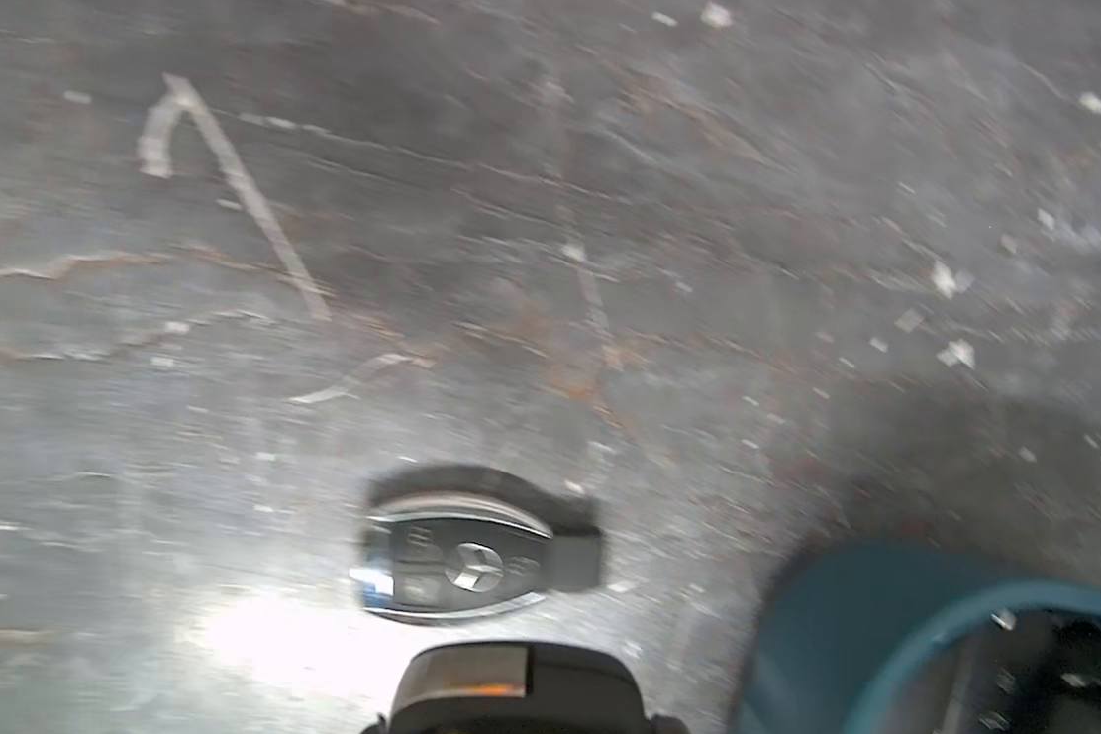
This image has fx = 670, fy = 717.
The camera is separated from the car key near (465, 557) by 19.1 cm.
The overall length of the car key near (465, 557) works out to 7.0 cm.
